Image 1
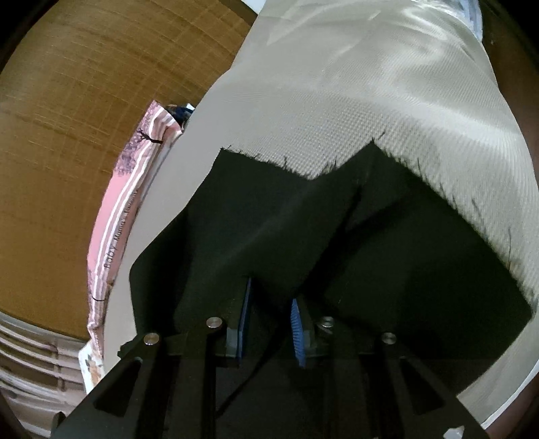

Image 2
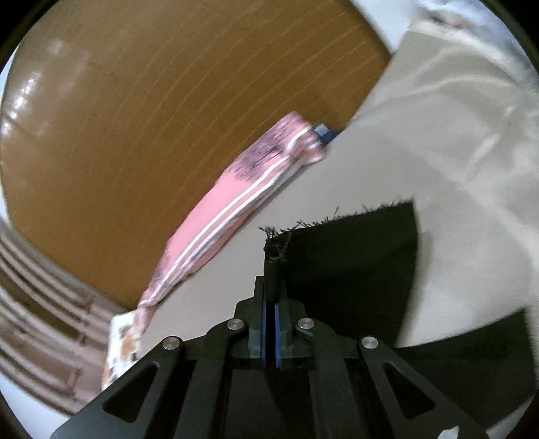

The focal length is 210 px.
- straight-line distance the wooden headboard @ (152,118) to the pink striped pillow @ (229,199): 347 mm.
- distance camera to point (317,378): 52 mm.
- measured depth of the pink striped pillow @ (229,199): 519 mm.
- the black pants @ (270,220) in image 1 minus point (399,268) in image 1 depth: 59 mm.
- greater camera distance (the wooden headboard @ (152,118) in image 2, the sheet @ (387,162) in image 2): The wooden headboard.
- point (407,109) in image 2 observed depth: 323 mm.
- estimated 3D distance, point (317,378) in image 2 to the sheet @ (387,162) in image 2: 357 mm.
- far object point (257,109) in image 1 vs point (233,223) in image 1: Point (257,109) in image 1.
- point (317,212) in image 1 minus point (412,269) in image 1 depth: 36 mm.
